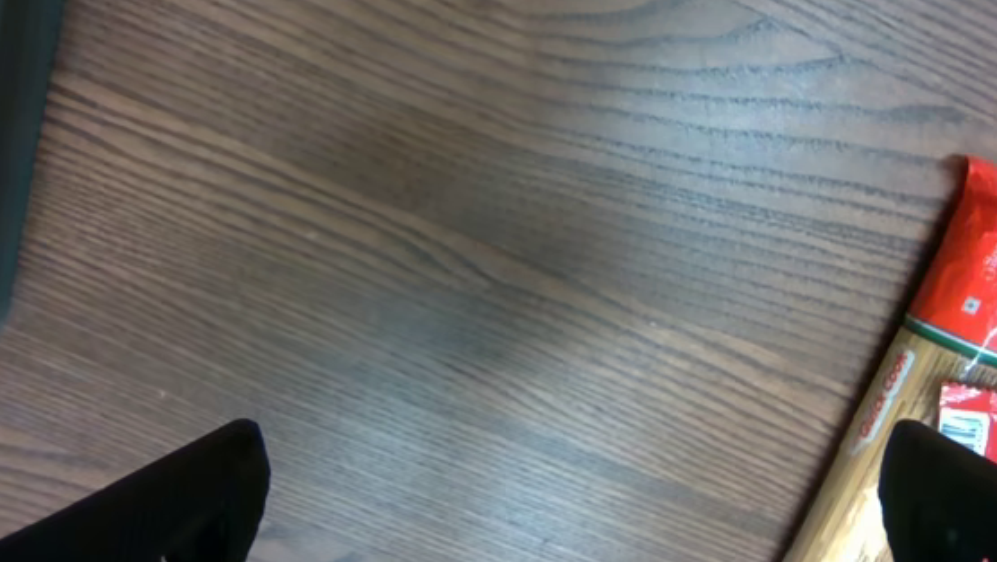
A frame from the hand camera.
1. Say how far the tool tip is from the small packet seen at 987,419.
20 cm
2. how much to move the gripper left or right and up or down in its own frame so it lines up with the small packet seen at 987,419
right 16 cm and down 8 cm
